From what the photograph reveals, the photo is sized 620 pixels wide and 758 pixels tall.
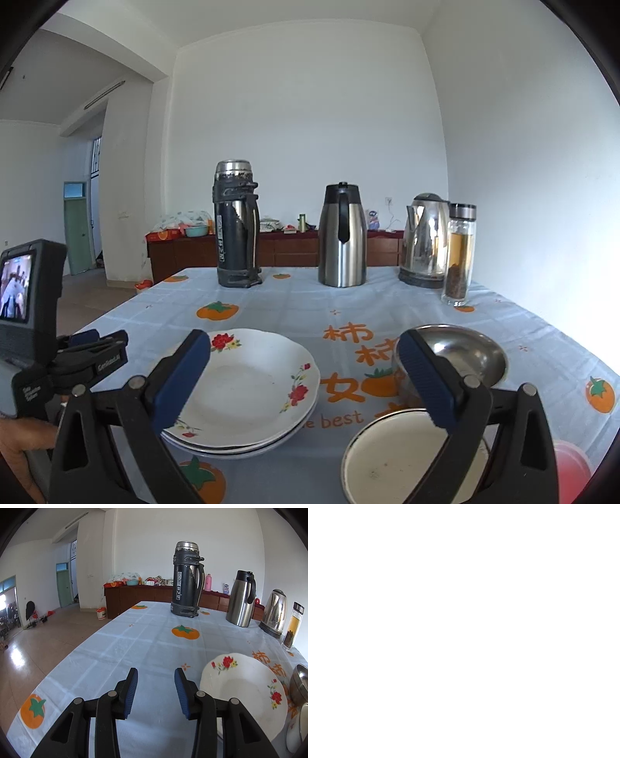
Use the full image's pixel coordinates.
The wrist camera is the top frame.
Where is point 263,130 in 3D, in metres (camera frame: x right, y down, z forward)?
(-0.457, -1.581, 2.434)

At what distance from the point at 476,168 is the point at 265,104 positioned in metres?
2.445

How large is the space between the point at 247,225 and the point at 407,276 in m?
0.440

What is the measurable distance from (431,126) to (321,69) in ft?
4.992

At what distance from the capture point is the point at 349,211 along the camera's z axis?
1.800ft

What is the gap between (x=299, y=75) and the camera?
2.234m

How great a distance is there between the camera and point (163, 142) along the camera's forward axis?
2505 millimetres

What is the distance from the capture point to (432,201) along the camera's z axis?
540 millimetres

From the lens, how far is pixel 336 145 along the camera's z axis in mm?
2413

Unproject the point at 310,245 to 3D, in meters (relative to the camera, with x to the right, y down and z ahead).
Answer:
(0.065, -0.186, 2.300)

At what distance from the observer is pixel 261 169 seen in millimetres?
2539

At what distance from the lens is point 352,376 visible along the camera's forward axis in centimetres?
25.8

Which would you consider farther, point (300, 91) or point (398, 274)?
point (300, 91)

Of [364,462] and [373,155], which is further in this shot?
[373,155]

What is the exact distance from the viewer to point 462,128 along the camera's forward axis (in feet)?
5.995

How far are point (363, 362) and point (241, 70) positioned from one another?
11.284ft

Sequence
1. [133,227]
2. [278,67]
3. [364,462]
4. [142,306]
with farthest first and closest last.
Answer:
[133,227] → [278,67] → [142,306] → [364,462]
